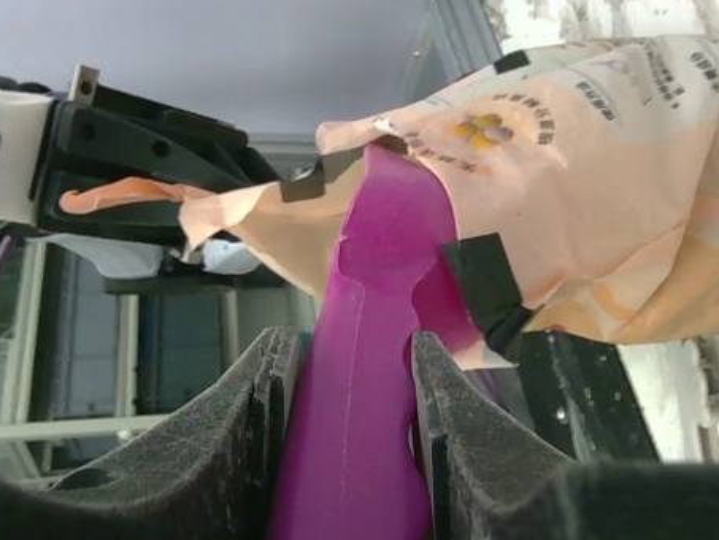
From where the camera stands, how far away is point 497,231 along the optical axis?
19.8 cm

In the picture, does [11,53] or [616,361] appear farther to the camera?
[11,53]

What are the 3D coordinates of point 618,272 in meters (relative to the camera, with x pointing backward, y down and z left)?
(-0.224, 0.001, -0.085)

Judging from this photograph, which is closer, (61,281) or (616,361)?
(616,361)

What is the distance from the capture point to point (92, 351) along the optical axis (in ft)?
7.16

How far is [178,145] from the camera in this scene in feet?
1.08

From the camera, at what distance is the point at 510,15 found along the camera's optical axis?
571mm

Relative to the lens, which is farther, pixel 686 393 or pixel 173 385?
pixel 173 385

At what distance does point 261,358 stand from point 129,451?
4.0 centimetres

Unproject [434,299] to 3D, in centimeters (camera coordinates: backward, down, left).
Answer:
(-16.8, 0.7, -1.8)

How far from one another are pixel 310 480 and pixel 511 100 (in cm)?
17.1

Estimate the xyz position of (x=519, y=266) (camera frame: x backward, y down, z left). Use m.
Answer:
(-0.200, -0.001, -0.047)

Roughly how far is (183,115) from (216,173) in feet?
0.15

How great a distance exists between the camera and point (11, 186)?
1.017 feet

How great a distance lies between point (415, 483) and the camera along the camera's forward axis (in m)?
0.10

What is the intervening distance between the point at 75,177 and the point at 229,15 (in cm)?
46.3

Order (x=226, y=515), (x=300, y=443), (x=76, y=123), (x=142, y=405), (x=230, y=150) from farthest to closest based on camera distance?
(x=142, y=405)
(x=230, y=150)
(x=76, y=123)
(x=300, y=443)
(x=226, y=515)

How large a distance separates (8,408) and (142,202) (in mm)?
2001

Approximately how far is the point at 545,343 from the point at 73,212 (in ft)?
1.16

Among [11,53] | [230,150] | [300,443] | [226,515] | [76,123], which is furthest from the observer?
[11,53]

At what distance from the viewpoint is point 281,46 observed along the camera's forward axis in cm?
76.7

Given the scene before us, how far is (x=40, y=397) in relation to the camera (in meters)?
2.11

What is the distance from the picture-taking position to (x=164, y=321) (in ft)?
7.36
